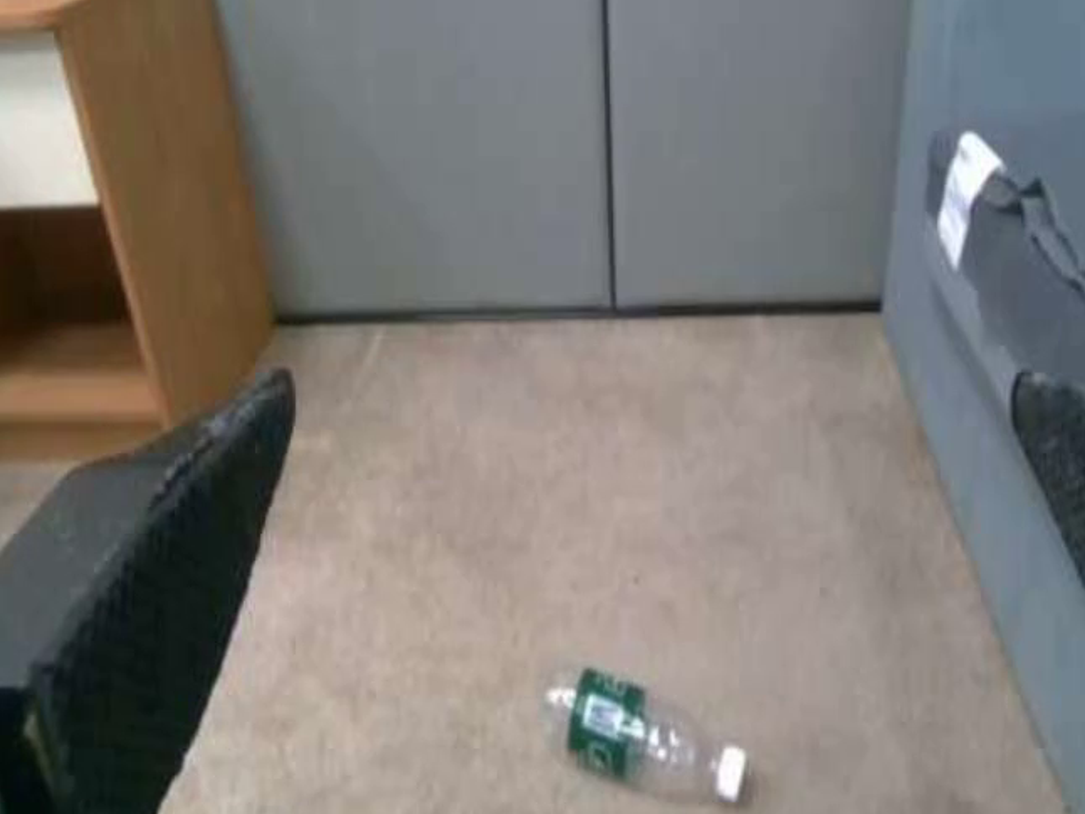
Query: What length does the small bottle have?
Result: About 0.206 m
Query: Depth to the small bottle, please.
Result: About 0.727 m
